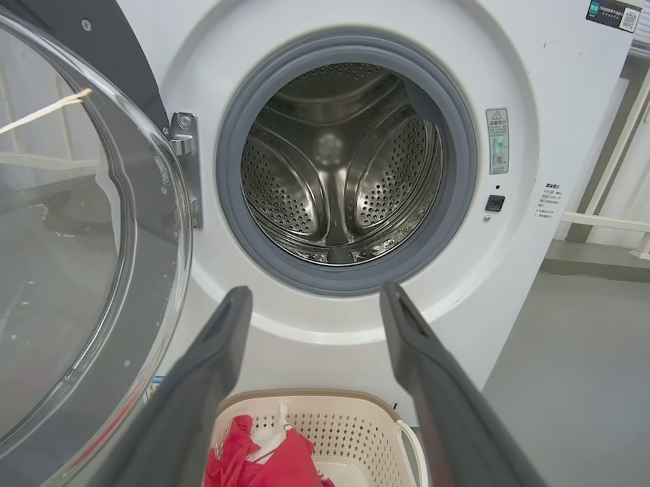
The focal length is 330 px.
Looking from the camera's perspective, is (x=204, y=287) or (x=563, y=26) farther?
(x=204, y=287)

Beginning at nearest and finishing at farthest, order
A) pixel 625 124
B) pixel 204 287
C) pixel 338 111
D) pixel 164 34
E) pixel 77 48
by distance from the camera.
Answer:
pixel 77 48
pixel 164 34
pixel 204 287
pixel 338 111
pixel 625 124

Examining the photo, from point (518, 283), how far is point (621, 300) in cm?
98.6

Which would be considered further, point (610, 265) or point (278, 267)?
point (610, 265)

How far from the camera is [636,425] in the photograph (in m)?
0.668

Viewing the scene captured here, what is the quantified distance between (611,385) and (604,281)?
2.054ft

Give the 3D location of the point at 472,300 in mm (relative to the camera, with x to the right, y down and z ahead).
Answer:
(208, 81, 476)

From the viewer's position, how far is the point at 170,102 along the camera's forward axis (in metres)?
0.338

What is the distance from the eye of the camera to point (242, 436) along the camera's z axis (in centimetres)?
47.1

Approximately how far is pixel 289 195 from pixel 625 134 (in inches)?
46.10

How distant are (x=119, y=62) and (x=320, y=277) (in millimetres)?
331

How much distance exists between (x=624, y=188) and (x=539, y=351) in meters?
0.800

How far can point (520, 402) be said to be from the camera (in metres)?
0.704

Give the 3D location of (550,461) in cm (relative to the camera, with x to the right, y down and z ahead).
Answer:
(40.1, 39.0, 58.9)

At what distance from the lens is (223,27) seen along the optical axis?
0.317 metres

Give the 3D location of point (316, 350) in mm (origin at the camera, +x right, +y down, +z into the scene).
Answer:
(-13, 158, 502)

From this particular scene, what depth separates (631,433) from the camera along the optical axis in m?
0.650

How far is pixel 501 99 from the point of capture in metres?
0.369

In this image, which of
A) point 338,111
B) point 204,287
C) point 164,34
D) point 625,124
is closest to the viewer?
point 164,34

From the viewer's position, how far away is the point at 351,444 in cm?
53.8

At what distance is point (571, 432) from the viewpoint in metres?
0.645

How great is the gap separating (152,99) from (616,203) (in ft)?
5.114

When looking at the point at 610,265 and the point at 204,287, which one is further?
the point at 610,265
